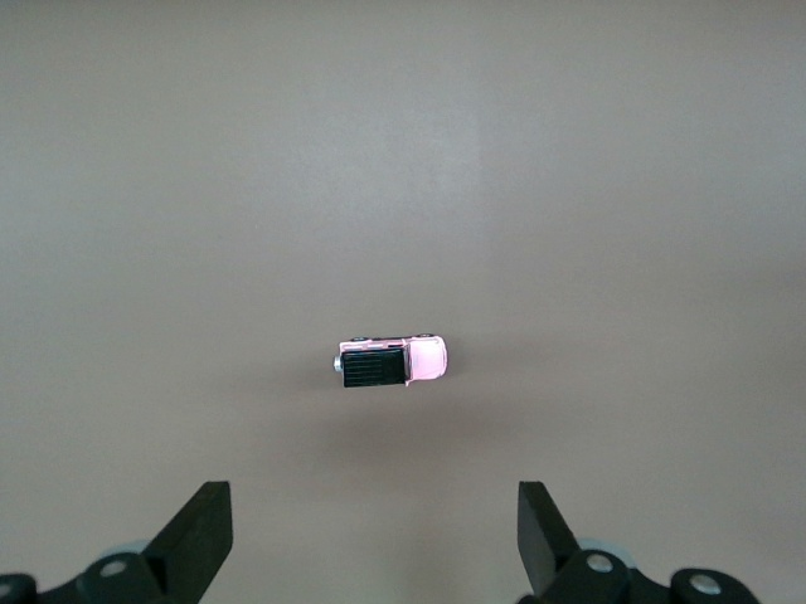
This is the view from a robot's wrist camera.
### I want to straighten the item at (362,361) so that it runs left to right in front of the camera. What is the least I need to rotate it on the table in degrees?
4

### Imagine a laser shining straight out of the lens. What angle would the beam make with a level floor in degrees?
83

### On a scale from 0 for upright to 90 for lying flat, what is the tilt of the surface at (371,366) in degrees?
89

